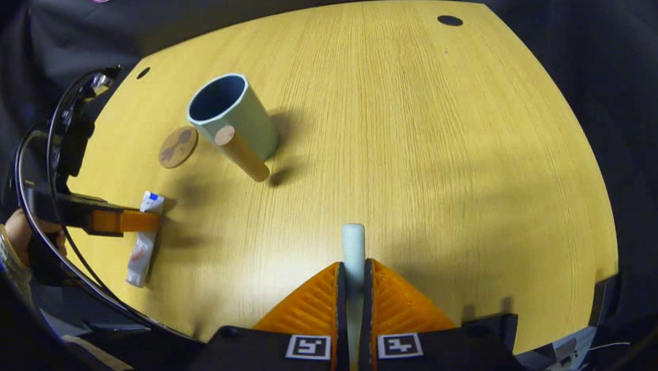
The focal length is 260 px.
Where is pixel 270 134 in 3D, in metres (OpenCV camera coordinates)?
(-0.068, -0.065, 0.284)

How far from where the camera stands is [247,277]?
24.2cm

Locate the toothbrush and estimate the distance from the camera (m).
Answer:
(352, 247), 0.132 m

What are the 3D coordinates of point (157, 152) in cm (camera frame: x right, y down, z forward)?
(-29.2, -5.3, 35.6)

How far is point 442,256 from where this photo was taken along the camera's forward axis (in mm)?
210

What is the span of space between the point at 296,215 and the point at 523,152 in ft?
0.876

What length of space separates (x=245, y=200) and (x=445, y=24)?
47.8 cm

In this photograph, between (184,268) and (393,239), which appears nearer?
(393,239)

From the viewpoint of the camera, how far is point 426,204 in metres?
0.234

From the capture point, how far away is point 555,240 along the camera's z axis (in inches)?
7.10

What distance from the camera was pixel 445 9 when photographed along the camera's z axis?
0.379 metres

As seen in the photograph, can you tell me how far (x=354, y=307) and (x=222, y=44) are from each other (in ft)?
2.044

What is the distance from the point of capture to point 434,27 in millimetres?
353

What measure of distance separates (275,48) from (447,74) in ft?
1.033

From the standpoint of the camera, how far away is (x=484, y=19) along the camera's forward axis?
34.6 cm

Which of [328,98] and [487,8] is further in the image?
[487,8]

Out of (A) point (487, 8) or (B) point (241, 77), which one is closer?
(B) point (241, 77)

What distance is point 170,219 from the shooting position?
0.296 metres
